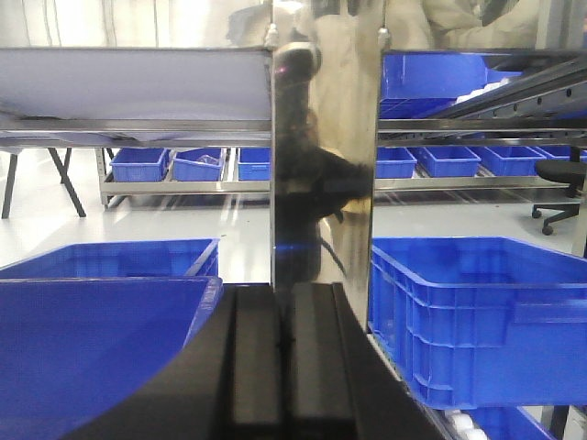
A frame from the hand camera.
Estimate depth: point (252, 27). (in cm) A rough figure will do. Roughly 19 centimetres from the viewpoint.
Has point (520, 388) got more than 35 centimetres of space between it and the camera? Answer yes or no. yes
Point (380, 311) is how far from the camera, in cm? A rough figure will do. 78 centimetres.
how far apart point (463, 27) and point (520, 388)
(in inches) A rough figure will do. It comes to 20 inches.
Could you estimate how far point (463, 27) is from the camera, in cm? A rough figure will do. Estimated at 19 centimetres.
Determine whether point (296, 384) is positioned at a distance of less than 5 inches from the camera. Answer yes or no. yes
